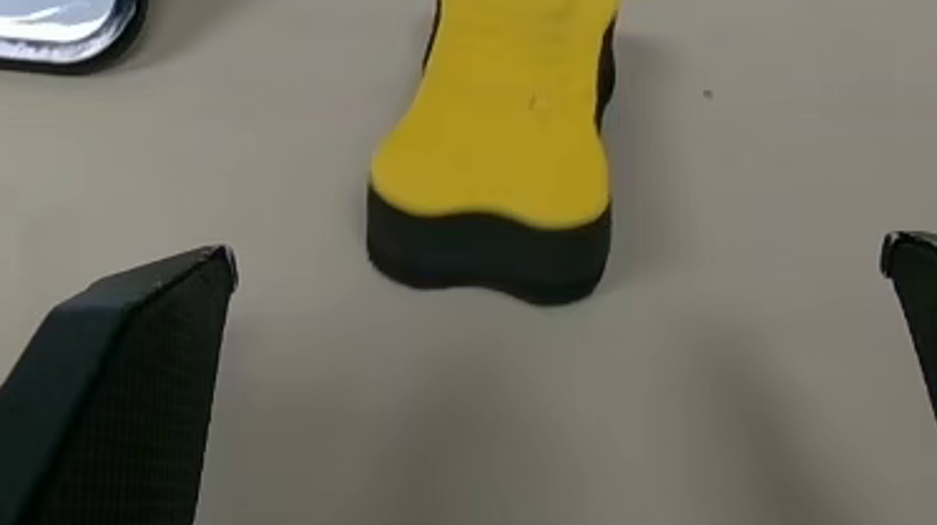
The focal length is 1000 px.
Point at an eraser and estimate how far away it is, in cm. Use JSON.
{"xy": [498, 104], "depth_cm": 17.6}
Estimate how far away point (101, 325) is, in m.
0.075
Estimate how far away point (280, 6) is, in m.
0.219
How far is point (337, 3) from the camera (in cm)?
22.1
